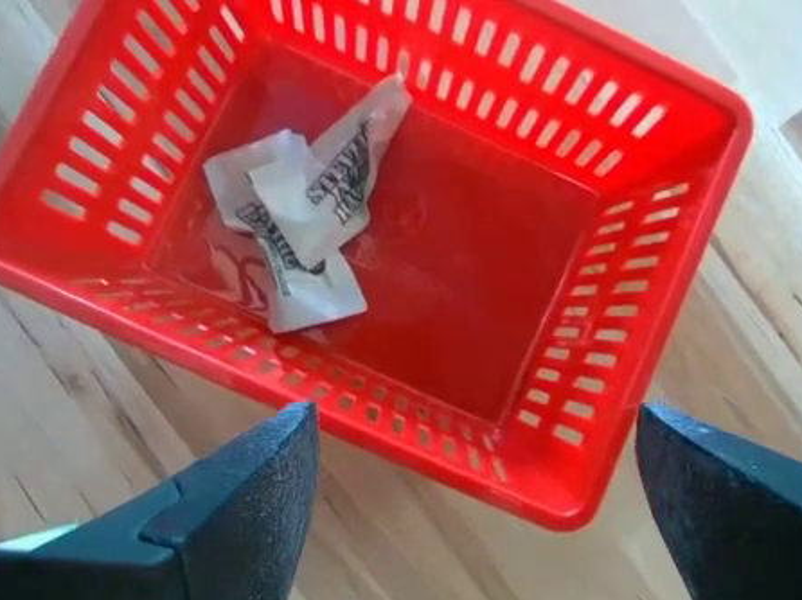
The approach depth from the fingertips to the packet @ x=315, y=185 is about 82 millimeters.
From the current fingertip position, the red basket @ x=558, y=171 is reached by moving 31 millimeters to the right, 36 millimeters up and 100 millimeters forward.
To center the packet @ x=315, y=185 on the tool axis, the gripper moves 45 millimeters to the left and 34 millimeters up.
